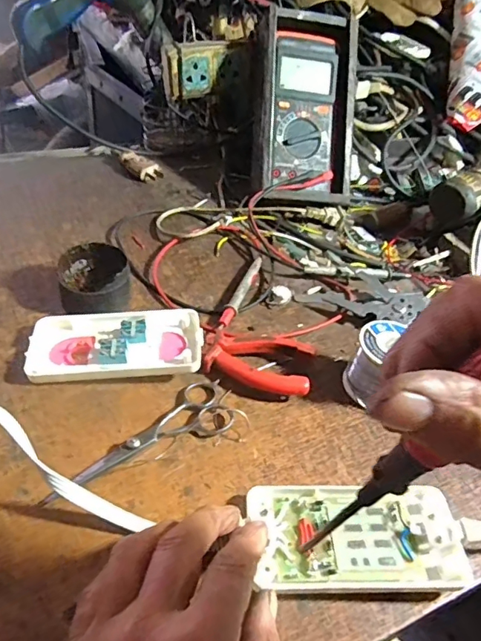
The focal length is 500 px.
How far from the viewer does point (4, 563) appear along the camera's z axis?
0.877ft

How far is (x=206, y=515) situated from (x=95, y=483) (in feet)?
0.277

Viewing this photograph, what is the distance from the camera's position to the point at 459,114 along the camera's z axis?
627mm

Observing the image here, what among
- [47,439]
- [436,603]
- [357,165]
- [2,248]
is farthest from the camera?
[357,165]

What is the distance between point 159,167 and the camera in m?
0.598

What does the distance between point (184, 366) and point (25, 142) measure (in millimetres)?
1635

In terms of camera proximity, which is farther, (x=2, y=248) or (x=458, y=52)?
(x=458, y=52)

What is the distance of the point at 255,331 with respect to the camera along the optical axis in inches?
16.83

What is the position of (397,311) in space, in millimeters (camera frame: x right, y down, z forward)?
(140, -8, 443)

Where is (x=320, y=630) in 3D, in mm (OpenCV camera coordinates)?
(43, 166, 266)

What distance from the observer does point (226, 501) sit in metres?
0.312

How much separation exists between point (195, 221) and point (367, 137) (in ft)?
0.935

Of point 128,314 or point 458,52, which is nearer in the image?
point 128,314

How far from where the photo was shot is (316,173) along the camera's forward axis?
0.556 metres

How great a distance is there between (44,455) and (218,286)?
219 mm

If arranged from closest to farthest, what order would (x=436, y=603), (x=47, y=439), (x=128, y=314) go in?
(x=436, y=603) < (x=47, y=439) < (x=128, y=314)

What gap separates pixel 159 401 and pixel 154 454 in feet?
0.143

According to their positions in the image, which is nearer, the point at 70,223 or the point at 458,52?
the point at 70,223

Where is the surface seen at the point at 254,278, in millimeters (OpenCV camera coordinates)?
(13, -40, 470)

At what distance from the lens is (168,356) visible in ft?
1.234

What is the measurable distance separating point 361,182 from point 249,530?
19.85 inches

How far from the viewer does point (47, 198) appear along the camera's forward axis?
21.14 inches

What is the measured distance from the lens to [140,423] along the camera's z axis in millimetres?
346
